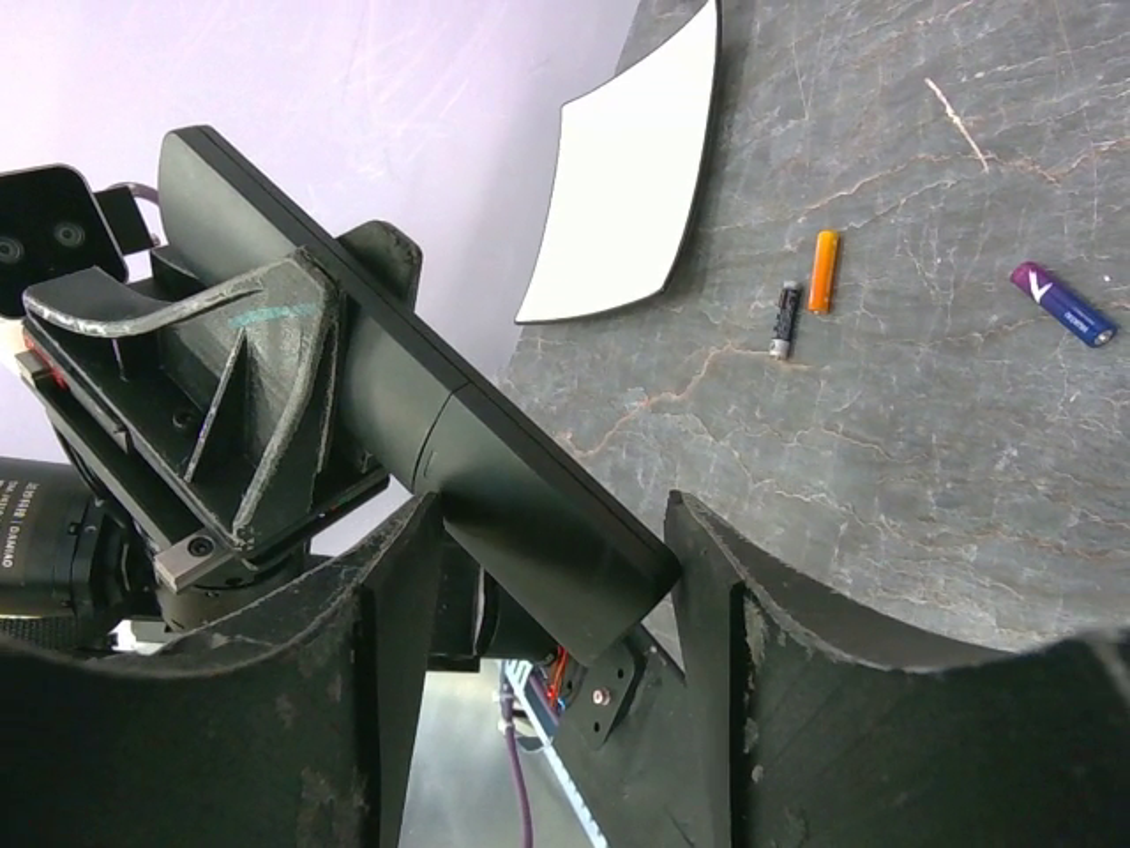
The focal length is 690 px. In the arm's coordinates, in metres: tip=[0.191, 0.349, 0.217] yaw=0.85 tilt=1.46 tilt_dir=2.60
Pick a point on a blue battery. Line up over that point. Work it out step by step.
Blue battery: at (1033, 278)
Going straight down, the gripper lands at: (551, 509)
Gap right in the image ≈ 0.044 m
Gap up in the image ≈ 0.117 m
Image right, in the arm's axes = (cos(yaw), sin(yaw)) = (cos(0.85), sin(0.85)) = (0.660, 0.751)
Image up, in the arm's axes = (-sin(yaw), cos(yaw)) = (-0.751, 0.660)
Move = gap right × image right + gap up × image up = 0.044 × (0.660, 0.751) + 0.117 × (-0.751, 0.660) = (-0.059, 0.110) m
Goal = tip + move = (0.191, 0.349) + (-0.059, 0.110) = (0.132, 0.459) m
Distance to move = √((-0.059)² + 0.110²) = 0.125 m
Lined up before the move (within 0.02 m)? 0.125 ≥ 0.02, so no
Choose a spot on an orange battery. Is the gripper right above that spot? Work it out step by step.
Orange battery: at (830, 239)
Going straight down, the gripper lands at: (551, 509)
Gap right in the image ≈ -0.033 m (measured in the arm's xy plane; from this camera angle, the point appears right of the landing spot)
Gap up in the image ≈ 0.196 m
Image right, in the arm's axes = (cos(yaw), sin(yaw)) = (cos(0.85), sin(0.85)) = (0.660, 0.751)
Image up, in the arm's axes = (-sin(yaw), cos(yaw)) = (-0.751, 0.660)
Move = gap right × image right + gap up × image up = -0.033 × (0.660, 0.751) + 0.196 × (-0.751, 0.660) = (-0.169, 0.105) m
Goal = tip + move = (0.191, 0.349) + (-0.169, 0.105) = (0.022, 0.454) m
Distance to move = √((-0.169)² + 0.105²) = 0.199 m
Lined up (within 0.02 m)? 0.199 ≥ 0.02, so no
